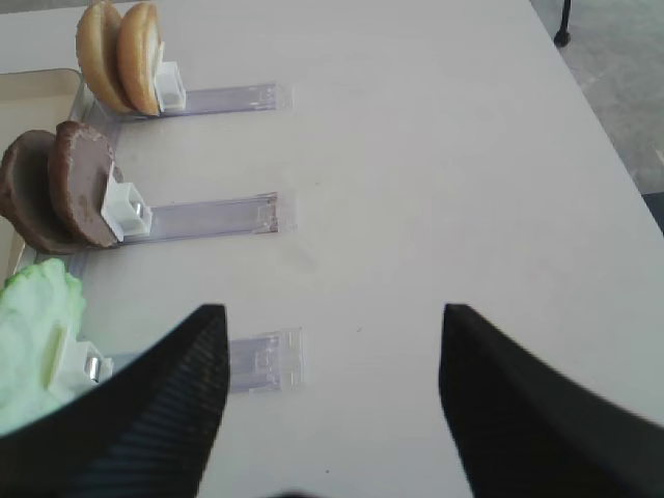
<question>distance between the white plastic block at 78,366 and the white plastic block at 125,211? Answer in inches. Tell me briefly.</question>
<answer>About 4.8 inches, straight-line.</answer>
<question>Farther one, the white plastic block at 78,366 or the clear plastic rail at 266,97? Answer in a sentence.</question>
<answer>It's the clear plastic rail.</answer>
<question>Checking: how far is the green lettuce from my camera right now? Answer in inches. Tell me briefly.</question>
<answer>11.0 inches.</answer>
